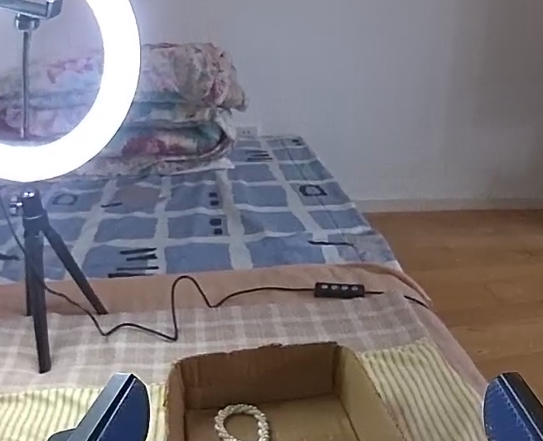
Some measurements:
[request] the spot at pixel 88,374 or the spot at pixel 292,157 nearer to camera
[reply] The spot at pixel 88,374
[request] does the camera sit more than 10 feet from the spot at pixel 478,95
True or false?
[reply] False
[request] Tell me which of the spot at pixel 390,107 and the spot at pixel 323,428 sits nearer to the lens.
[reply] The spot at pixel 323,428
